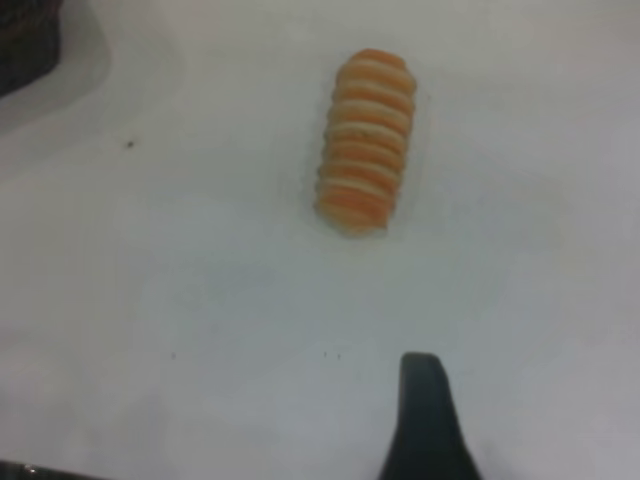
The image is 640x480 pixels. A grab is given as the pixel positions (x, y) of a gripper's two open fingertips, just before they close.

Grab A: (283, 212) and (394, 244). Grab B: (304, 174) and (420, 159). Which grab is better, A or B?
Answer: B

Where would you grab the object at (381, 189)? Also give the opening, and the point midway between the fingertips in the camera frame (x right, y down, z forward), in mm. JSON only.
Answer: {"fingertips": [[310, 137], [420, 155]], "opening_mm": 85, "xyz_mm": [39, -76, 469]}

